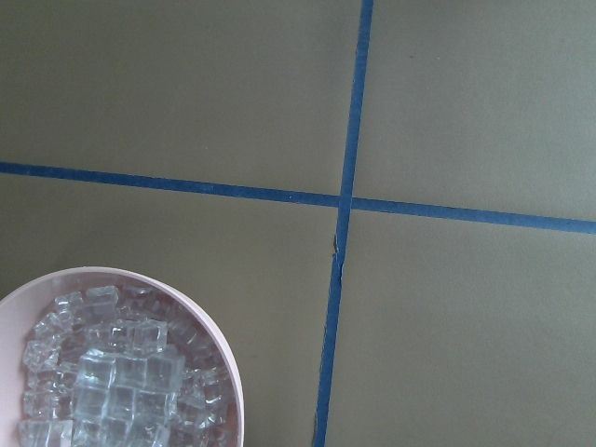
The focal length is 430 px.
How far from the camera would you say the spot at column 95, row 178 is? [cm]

Approximately 39.0 cm.

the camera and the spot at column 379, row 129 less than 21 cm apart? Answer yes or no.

No

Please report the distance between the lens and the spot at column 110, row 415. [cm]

Close to 31.7 cm.

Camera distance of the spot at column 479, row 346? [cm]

35.7 cm from the camera.

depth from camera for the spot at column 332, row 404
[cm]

About 36.3 cm from the camera.

